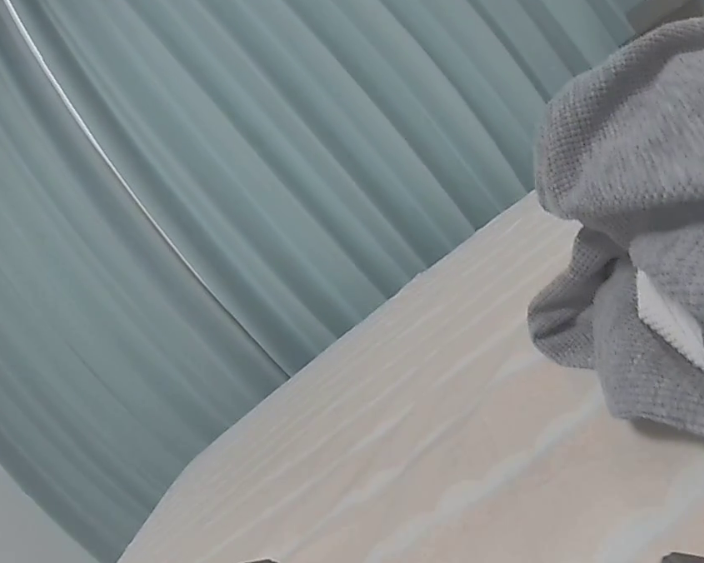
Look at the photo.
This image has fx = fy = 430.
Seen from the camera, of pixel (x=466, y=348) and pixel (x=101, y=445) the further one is pixel (x=101, y=445).
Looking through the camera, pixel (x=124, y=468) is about 1.78 metres away.
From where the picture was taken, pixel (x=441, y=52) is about 1.24 metres away.
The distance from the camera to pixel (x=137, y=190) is 1.45 metres.
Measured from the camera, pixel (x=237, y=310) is 1.48 metres away.
